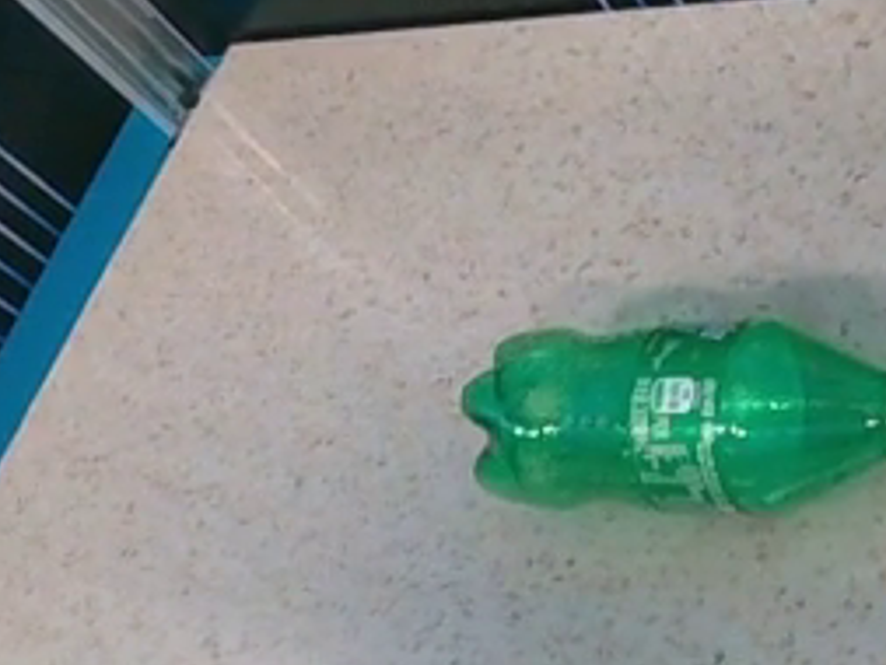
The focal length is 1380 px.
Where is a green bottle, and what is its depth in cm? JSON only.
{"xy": [751, 418], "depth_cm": 39.8}
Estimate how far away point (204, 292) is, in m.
0.69
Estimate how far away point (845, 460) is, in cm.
39.6
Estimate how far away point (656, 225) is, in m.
0.53
